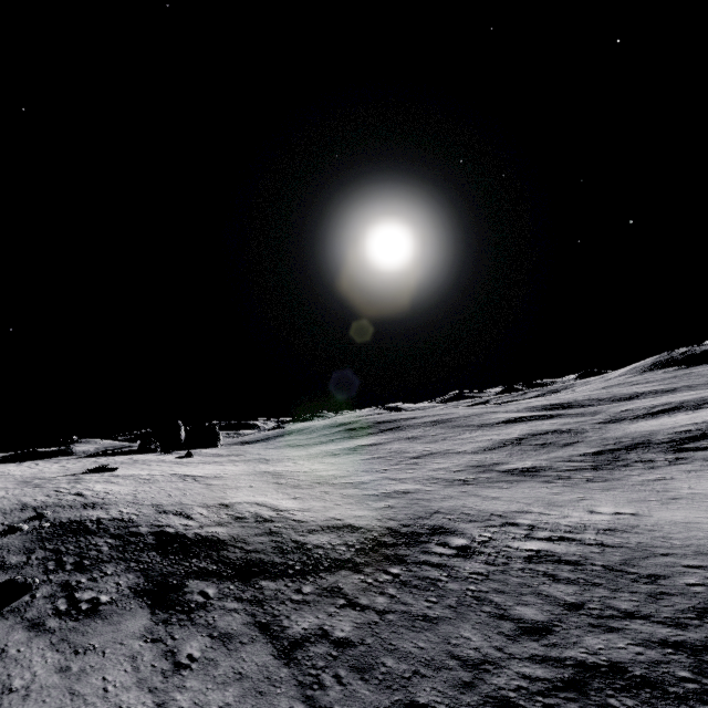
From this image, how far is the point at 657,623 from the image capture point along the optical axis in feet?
36.6

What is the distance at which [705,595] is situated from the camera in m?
12.0

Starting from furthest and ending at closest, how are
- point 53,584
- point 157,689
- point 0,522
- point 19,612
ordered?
point 0,522 → point 53,584 → point 19,612 → point 157,689

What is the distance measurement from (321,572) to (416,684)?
25.6ft

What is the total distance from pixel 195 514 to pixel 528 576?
2160cm

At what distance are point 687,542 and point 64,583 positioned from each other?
28335mm

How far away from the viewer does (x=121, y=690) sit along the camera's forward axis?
11.1m

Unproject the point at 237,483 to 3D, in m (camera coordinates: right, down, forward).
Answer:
(-11.66, 12.99, 35.38)

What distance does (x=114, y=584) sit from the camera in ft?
55.0

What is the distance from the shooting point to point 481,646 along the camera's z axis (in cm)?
1138

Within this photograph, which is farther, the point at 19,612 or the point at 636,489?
the point at 636,489

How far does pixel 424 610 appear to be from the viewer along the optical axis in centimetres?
1358

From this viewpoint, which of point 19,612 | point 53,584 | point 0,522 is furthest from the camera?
point 0,522

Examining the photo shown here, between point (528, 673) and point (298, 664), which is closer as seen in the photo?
point (528, 673)

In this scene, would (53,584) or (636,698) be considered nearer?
(636,698)

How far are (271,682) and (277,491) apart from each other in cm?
2183

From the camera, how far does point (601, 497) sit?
22578 mm

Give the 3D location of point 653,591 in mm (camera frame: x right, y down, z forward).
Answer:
(10685, 8473, 12641)

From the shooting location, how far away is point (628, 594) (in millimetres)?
12695

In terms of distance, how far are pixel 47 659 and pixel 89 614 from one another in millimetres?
2402

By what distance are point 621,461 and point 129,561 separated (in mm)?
36733

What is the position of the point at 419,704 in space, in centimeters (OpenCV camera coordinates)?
(180, 958, 969)

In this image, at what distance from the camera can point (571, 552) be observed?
635 inches
